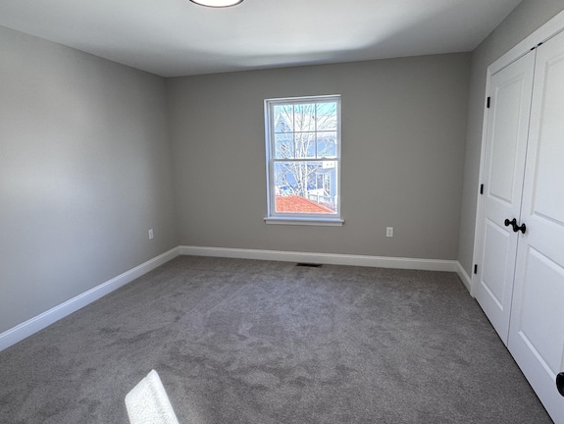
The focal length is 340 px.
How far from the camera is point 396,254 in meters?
3.95

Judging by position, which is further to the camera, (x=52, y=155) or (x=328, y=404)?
(x=52, y=155)

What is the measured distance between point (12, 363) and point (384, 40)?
3835mm

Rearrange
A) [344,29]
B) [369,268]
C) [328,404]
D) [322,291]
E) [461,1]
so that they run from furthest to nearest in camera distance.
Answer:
1. [369,268]
2. [322,291]
3. [344,29]
4. [461,1]
5. [328,404]

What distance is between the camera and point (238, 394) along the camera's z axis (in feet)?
6.42

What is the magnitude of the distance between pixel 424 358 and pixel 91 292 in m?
3.00

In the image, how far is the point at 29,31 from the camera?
8.64ft

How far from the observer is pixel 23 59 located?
104 inches

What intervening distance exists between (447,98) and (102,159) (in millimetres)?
3597

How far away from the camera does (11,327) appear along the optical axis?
2.59 m

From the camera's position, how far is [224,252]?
14.9 ft

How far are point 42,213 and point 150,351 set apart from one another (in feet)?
4.89

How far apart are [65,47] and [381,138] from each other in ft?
10.4

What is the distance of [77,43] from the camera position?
9.62 feet

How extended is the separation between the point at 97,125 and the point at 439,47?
3.41 m

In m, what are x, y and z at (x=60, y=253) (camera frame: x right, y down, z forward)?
(-1.95, 0.37, 2.99)

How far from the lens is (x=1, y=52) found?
2.48 metres

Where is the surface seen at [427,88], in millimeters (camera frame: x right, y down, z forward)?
(1541, -1305, 3557)

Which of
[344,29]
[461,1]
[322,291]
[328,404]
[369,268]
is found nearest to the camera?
[328,404]

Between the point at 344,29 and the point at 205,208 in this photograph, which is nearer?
the point at 344,29

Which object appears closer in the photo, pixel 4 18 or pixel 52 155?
pixel 4 18

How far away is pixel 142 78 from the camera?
392 centimetres

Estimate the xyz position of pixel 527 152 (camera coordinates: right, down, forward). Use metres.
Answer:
(1.49, -0.36, 2.03)
